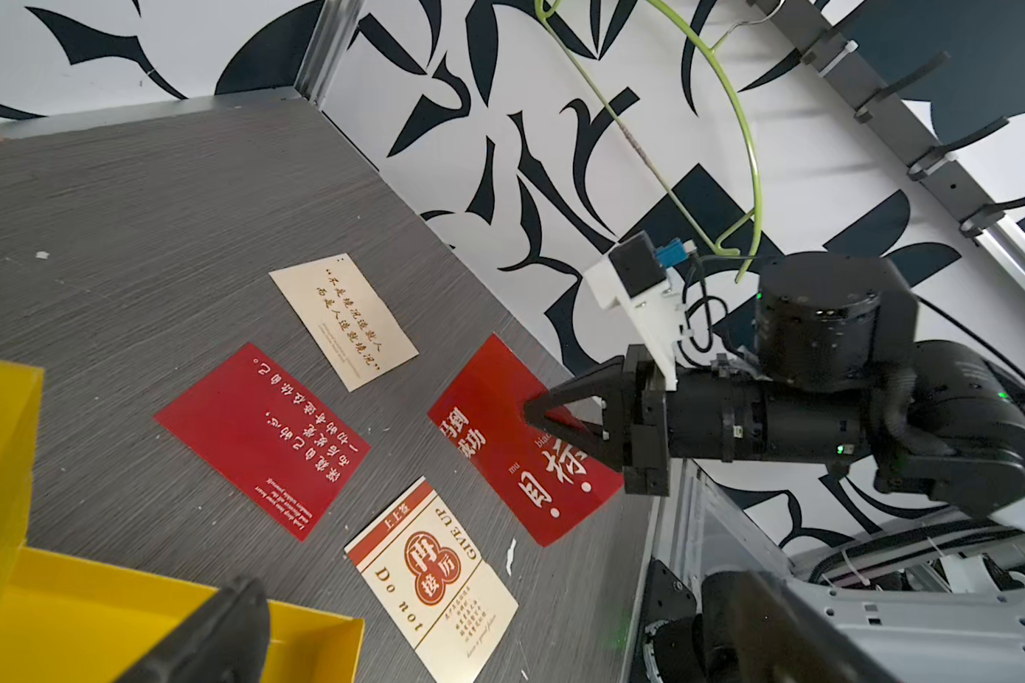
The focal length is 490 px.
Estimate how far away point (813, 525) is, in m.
0.757
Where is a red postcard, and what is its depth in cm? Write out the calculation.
Location: (251, 420)
Endpoints: (202, 380), (337, 493)
Apparent span = √((337 - 202)² + (493 - 380)²) = 176 px
Real span ≈ 14.2 cm
Distance from the camera = focal length × real span / apparent span = 490 × 14.2 / 176 = 39.5 cm
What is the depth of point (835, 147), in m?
0.541
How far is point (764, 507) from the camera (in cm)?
77.8
